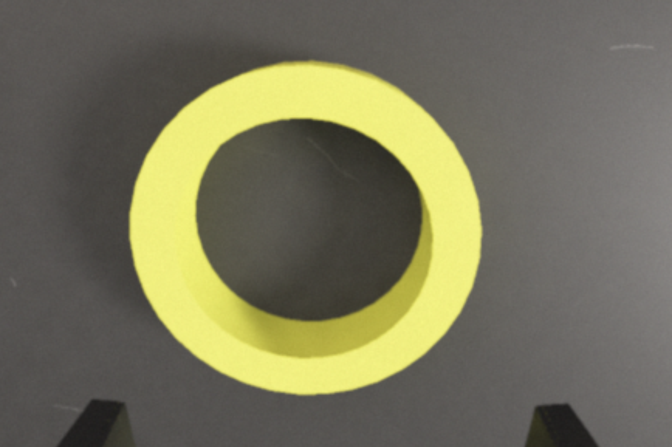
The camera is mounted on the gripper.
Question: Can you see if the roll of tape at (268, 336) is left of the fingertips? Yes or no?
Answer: Yes.

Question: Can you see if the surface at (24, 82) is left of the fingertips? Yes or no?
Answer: Yes.

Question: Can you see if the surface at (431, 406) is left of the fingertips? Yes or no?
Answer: No.

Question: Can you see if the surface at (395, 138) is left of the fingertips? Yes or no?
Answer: No.

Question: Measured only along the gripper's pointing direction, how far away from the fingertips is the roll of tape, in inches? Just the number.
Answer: 4

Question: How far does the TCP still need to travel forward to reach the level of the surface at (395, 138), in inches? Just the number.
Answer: 3

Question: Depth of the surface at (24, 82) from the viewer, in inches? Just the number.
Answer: 6

